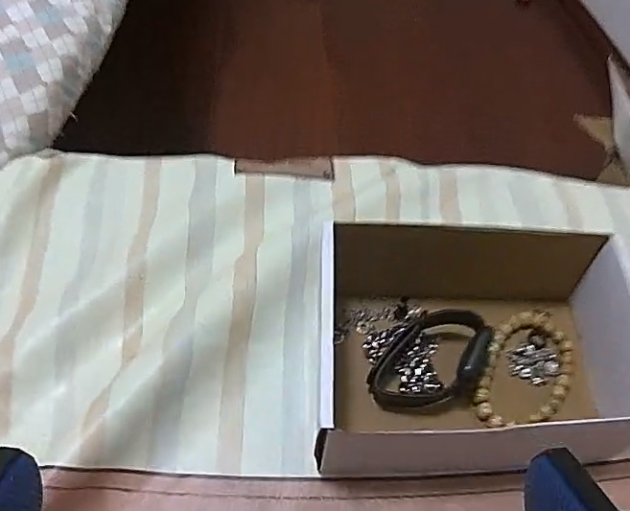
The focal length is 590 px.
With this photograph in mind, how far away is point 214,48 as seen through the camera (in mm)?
1300

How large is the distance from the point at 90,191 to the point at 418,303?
25.1 cm

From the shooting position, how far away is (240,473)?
29.9 cm

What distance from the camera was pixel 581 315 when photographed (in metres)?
0.355

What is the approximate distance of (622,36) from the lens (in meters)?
1.252

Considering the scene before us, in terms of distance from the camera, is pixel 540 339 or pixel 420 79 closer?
pixel 540 339

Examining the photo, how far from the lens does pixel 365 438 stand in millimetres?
252

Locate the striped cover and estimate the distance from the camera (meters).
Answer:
(123,319), 0.347 meters

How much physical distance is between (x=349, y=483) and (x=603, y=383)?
16.4 cm

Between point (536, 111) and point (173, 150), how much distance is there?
783 millimetres

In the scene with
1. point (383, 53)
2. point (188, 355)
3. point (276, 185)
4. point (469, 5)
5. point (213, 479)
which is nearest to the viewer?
point (213, 479)

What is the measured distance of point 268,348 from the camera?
344mm

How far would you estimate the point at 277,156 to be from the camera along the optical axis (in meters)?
1.087

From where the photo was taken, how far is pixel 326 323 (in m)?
0.277

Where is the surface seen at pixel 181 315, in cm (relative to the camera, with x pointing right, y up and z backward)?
(-7.8, -3.5, -34.0)

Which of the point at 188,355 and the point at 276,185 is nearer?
the point at 188,355

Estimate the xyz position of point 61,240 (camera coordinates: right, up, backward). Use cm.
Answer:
(-17.7, 1.2, -38.7)

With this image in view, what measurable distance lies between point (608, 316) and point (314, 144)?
84.8 centimetres
